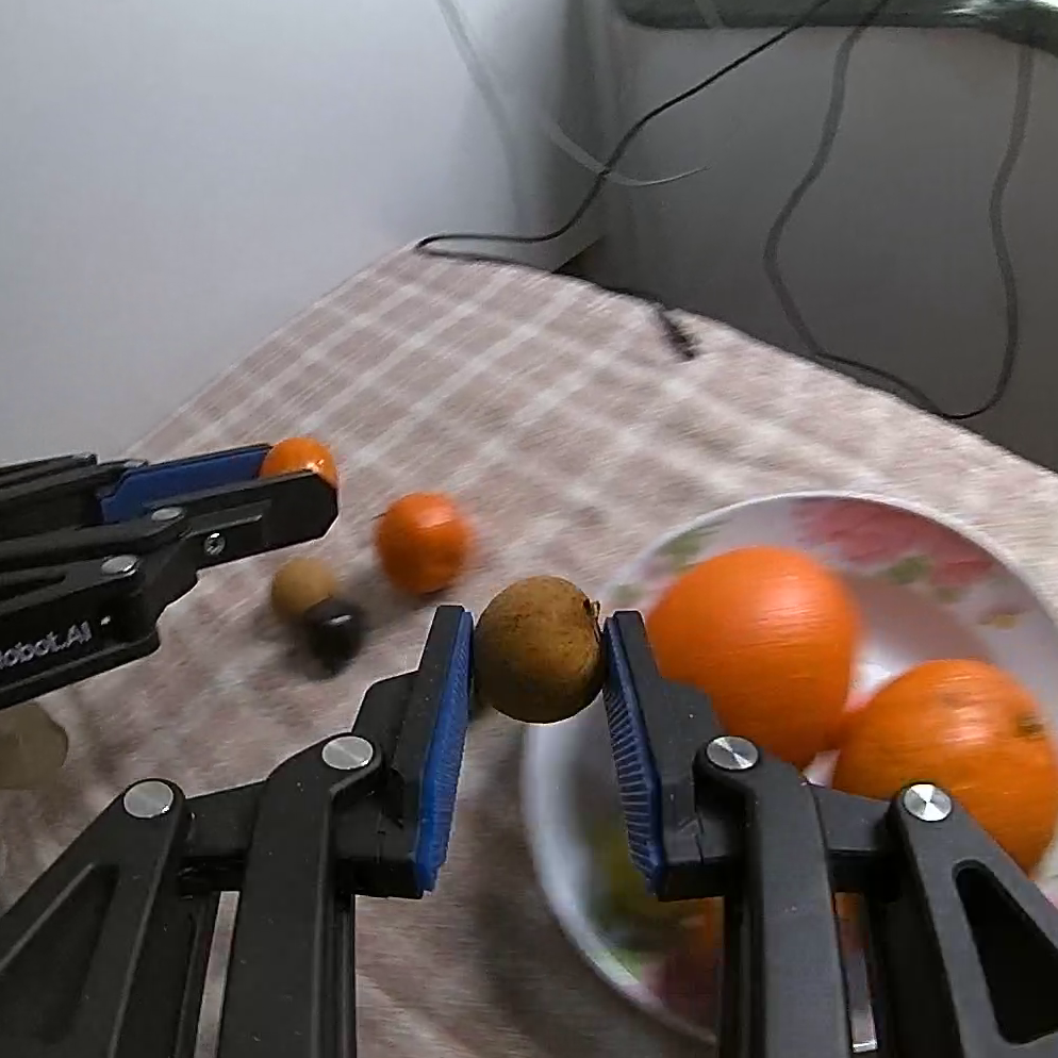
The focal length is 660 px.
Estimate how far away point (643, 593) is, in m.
0.203
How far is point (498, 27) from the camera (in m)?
0.457
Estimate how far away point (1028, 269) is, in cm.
39.0
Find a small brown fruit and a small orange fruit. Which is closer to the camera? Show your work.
Small brown fruit: at (534, 643), depth ≈ 11.0 cm
Small orange fruit: at (422, 542), depth ≈ 23.6 cm
Depths: 11.0 < 23.6
Answer: small brown fruit
